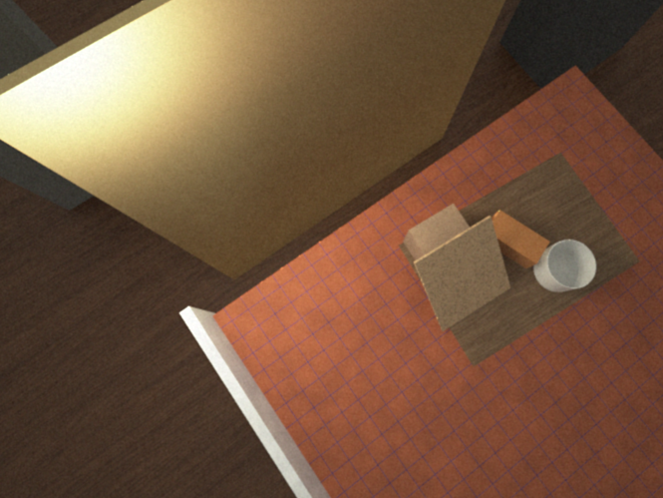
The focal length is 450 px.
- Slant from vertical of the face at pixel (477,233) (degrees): 49 degrees
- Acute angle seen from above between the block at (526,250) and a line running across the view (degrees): 35 degrees
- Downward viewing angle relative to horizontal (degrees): 77 degrees
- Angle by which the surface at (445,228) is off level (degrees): 0 degrees
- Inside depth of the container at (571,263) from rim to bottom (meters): 0.07 meters
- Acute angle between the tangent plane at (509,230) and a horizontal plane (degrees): 0 degrees
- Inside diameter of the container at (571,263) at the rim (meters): 0.10 meters
